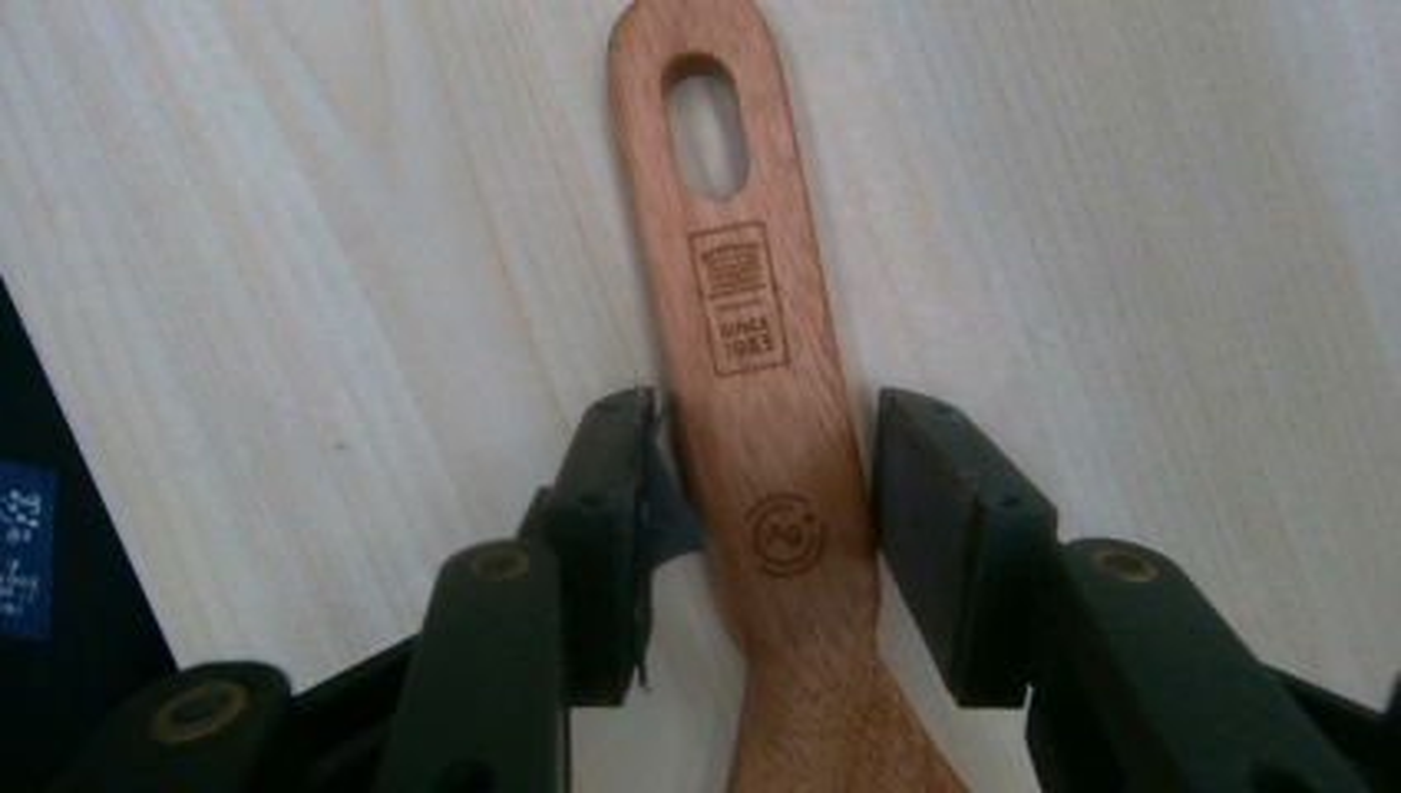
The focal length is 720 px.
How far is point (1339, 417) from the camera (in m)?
0.11
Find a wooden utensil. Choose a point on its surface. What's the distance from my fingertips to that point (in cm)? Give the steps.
Where the fingertips would meet: pixel (756, 438), depth ≈ 11.2 cm
Wooden utensil: pixel (745, 332), depth ≈ 10.0 cm
Ahead = object depth - fingertip depth = 10.0 - 11.2 = -1.2 cm
Right of the fingertips ≈ -0.2 cm
Down from the fingertips ≈ -1.5 cm
Total distance = √(ahead² + right² + down²) = √((-1.2)² + (-0.2)² + (-1.5)²) = 1.9 cm
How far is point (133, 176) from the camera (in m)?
0.11
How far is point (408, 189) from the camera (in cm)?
10.7
